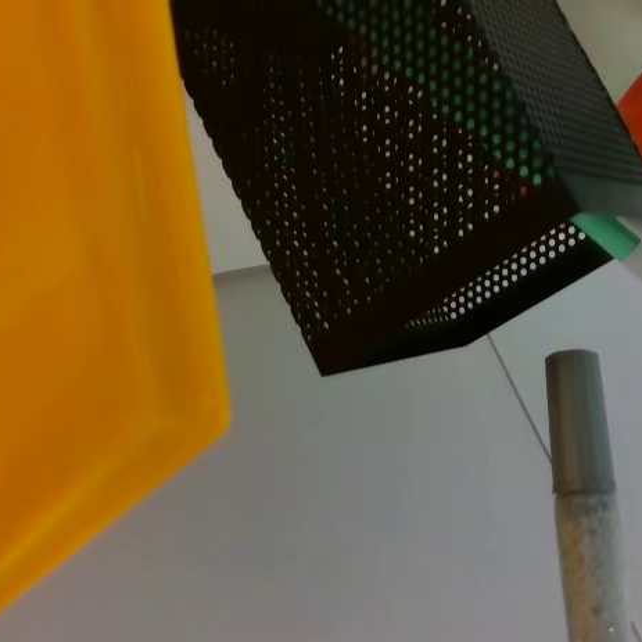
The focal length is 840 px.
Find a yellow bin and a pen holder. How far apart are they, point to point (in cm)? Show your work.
Yellow bin: at (54, 276), depth ≈ 13.4 cm
Pen holder: at (400, 165), depth ≈ 17.7 cm
Offset in the image plane ≈ 6.1 cm
Depth offset = 17.7 - 13.4 = 4.3 cm
Straight-line distance = √(offset in the image plane² + depth offset²) = √(6.1² + 4.3²) = 7.5 cm
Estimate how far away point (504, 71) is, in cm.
16.3
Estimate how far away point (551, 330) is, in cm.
57.5
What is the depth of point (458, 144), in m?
0.169
